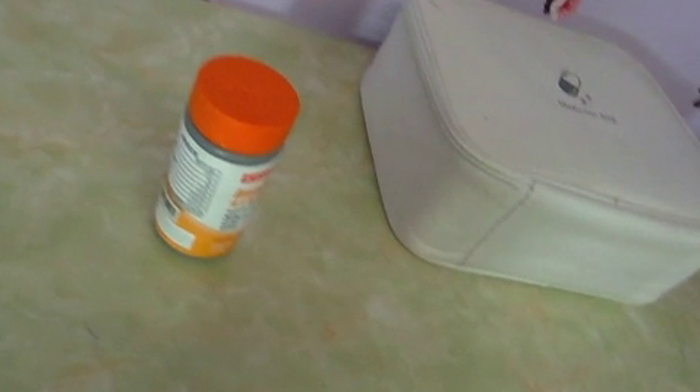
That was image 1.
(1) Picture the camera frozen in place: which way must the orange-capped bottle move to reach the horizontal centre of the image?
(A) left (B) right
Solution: (B) right
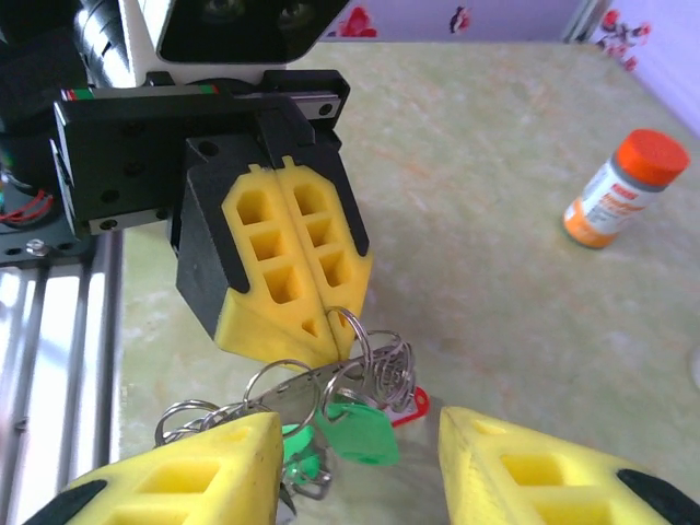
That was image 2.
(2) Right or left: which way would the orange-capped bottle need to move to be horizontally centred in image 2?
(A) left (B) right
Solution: (A) left
